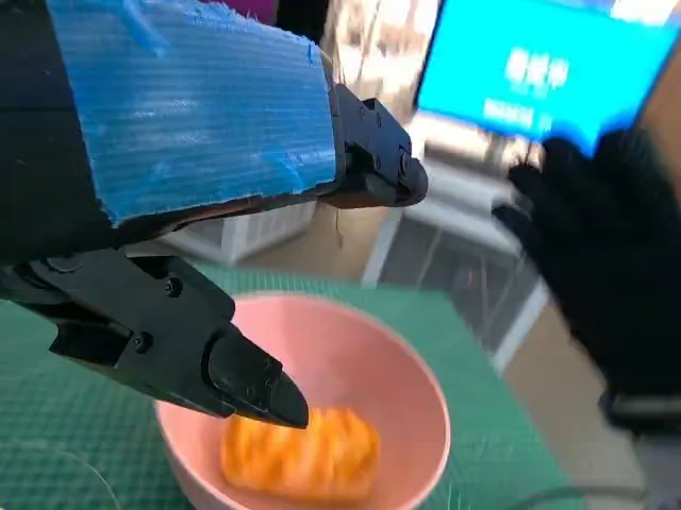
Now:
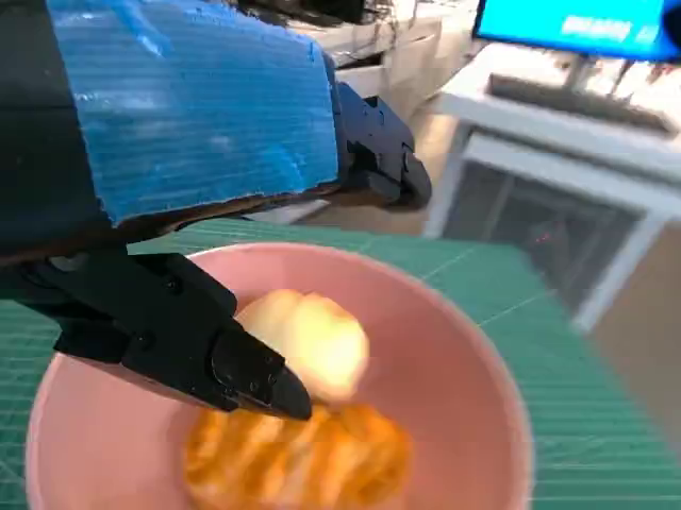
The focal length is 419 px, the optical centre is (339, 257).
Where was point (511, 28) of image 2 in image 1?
[441, 104]
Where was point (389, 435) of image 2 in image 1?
[364, 431]
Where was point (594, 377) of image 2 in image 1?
[504, 396]
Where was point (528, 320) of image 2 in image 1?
[456, 353]
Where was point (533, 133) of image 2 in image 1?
[460, 193]
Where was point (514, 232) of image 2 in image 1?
[445, 275]
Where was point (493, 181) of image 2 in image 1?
[427, 231]
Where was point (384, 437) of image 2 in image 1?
[360, 435]
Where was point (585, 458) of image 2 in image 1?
[496, 453]
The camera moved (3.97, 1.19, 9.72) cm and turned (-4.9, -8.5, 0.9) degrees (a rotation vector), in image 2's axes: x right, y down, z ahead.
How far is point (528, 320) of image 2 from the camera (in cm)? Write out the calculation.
Same point in image 1: (456, 353)
Lens distortion: small
With the camera's turn undone = (456, 353) rotated by (4.9, 8.5, -0.9) degrees = (525, 318)
Shift in x = 525 - 528 = -3 px, too small to triangulate
Depth ≈ 40.7 cm
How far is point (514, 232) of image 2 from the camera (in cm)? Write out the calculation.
Same point in image 1: (445, 275)
Lens distortion: small
With the camera's turn undone = (445, 275) rotated by (4.9, 8.5, -0.9) degrees = (514, 237)
Shift in y = 237 - 232 = 5 px, too small to triangulate
Depth ≈ 124.6 cm
